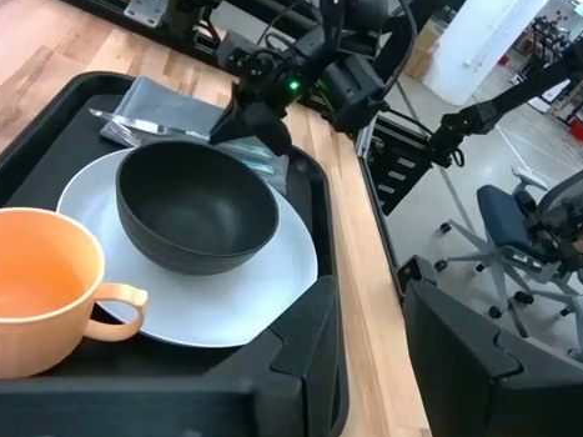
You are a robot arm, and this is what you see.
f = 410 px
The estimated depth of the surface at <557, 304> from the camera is 249 cm.
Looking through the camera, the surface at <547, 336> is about 221 cm away.
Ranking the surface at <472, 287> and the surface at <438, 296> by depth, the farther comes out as the surface at <472, 287>.
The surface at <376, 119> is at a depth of 90 cm.
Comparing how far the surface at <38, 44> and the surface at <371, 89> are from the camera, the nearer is the surface at <371, 89>.
